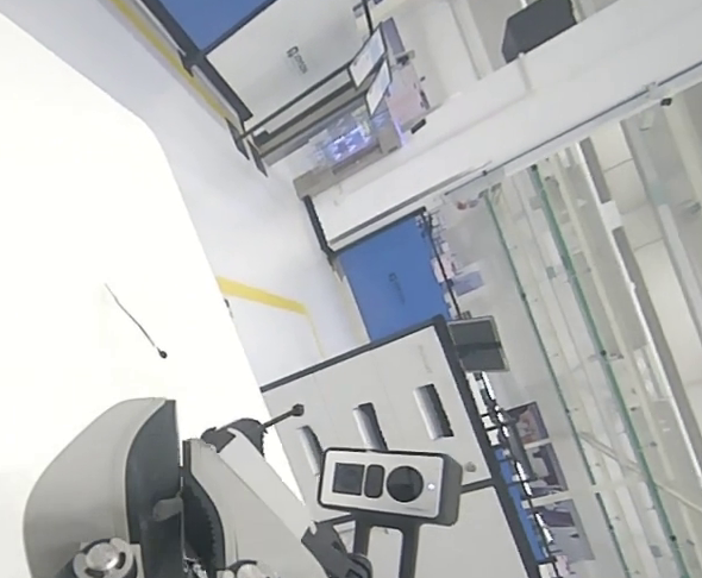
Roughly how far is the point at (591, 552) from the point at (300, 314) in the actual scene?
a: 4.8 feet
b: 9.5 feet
b: 9.5 feet

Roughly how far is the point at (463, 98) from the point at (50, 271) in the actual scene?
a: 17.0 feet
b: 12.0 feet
b: 12.0 feet

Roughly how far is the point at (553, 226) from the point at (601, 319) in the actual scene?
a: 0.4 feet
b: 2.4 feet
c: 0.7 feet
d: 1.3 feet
b: 2.4 feet

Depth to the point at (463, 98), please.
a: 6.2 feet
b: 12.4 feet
b: 12.4 feet

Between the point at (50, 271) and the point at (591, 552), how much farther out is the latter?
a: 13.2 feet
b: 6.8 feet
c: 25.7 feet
a: 13.2 feet

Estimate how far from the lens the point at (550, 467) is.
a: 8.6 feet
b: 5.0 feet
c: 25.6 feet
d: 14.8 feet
d: 14.8 feet

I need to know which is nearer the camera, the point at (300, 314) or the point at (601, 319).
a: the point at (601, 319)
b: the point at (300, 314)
b: the point at (300, 314)

